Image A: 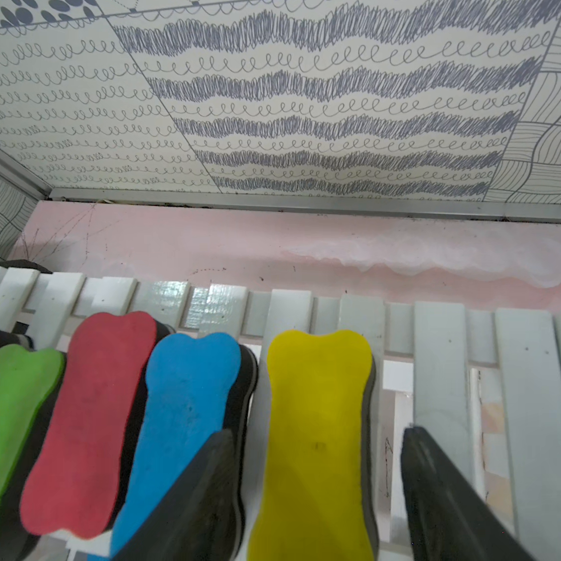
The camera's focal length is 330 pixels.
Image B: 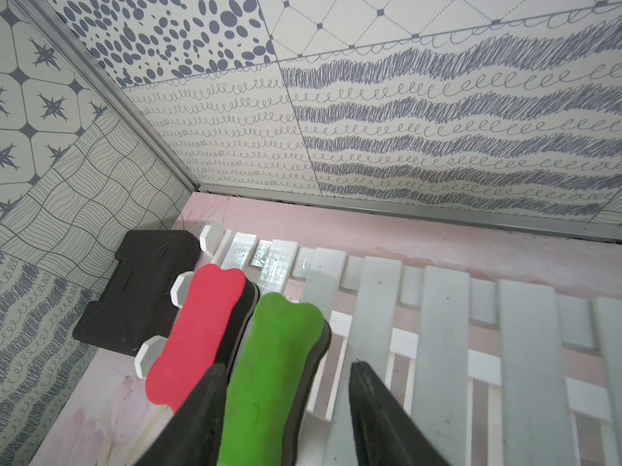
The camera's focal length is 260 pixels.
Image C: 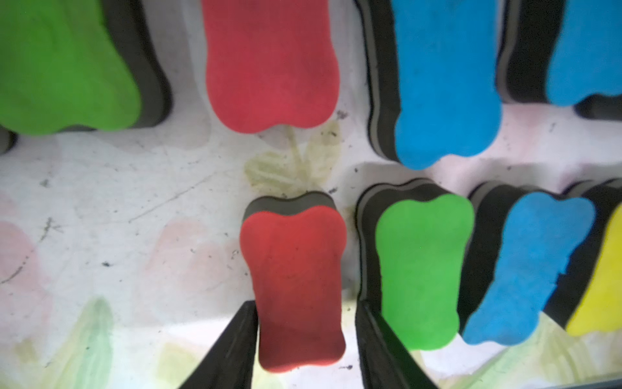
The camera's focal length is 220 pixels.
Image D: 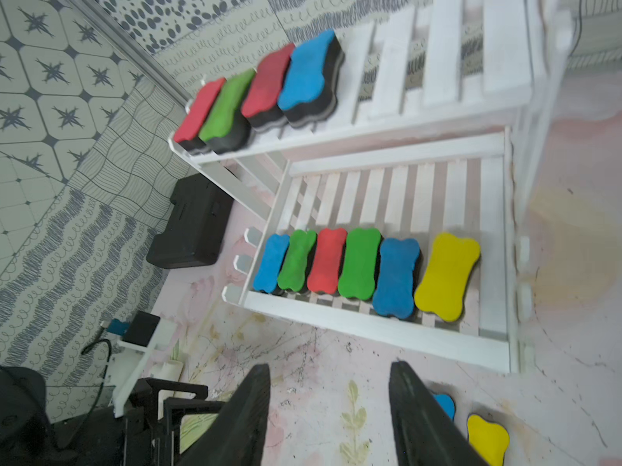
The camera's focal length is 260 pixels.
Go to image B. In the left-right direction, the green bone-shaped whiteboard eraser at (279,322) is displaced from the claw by 0.3cm to the left.
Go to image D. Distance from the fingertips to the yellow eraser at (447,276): 16.5cm.
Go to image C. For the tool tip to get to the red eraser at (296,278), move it 0.4cm to the left, 2.2cm up and 0.3cm back.
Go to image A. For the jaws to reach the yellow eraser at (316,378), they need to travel 0.0cm to the right, 0.3cm up and 2.1cm forward.
